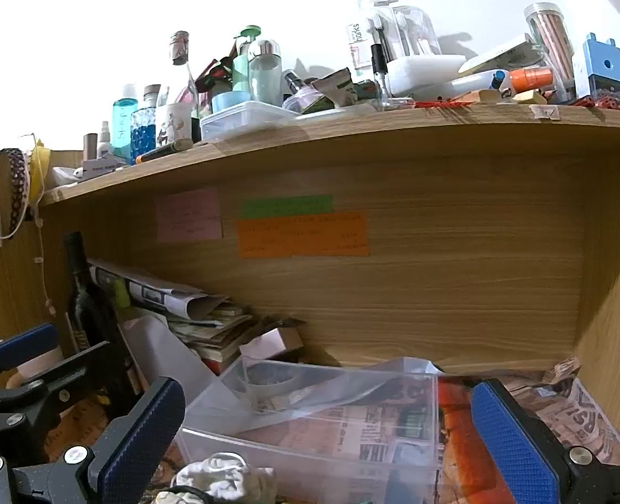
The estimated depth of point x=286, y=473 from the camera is 0.265 meters.
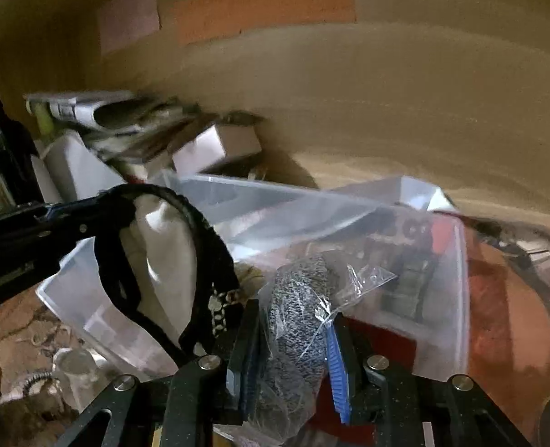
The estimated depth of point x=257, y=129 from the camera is 0.315 meters.
